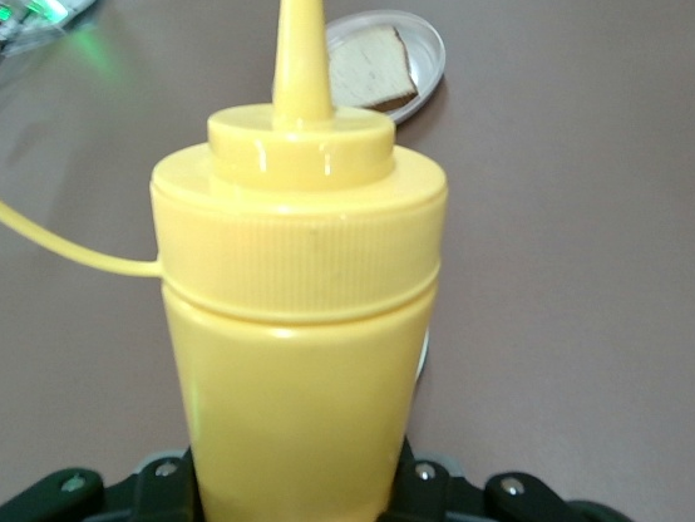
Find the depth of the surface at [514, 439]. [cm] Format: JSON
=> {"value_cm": 33.2}
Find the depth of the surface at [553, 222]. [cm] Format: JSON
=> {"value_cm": 40.6}
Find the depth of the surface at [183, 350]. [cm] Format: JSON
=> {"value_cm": 9.3}
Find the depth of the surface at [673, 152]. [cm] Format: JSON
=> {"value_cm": 40.8}
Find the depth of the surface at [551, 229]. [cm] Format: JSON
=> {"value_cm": 40.4}
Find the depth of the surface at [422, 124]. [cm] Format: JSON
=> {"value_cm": 50.6}
